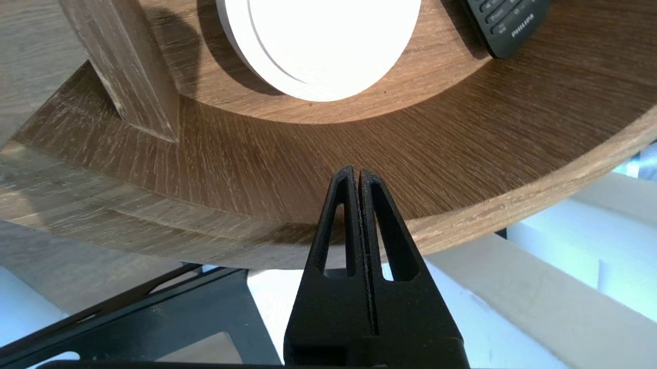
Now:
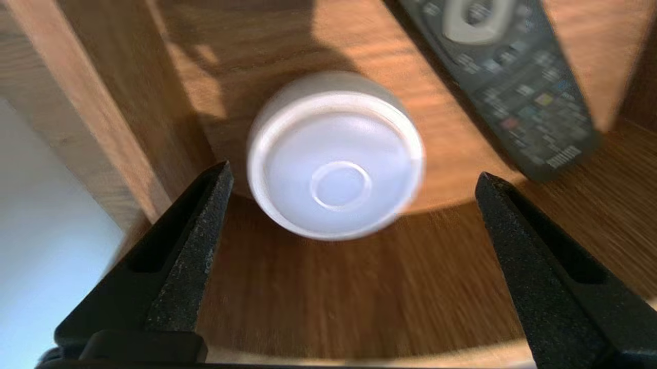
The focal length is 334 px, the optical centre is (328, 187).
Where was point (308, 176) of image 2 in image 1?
out of view
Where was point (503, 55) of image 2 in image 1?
out of view
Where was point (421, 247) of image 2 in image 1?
[408, 133]
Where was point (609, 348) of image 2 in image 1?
on the gripper
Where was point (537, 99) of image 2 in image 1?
out of view
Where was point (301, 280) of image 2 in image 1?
[293, 163]
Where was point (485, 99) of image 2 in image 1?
out of view
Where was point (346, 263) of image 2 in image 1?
[336, 151]
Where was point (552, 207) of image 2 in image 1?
[522, 77]
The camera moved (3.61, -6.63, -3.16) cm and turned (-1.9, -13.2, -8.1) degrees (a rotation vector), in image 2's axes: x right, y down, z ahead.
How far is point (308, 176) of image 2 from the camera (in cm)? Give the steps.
Same point in image 1: out of view, so can't triangulate
Depth by eye ≈ 14.6 cm
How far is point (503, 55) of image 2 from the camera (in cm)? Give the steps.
Same point in image 1: out of view, so can't triangulate
Depth by eye ≈ 15.8 cm
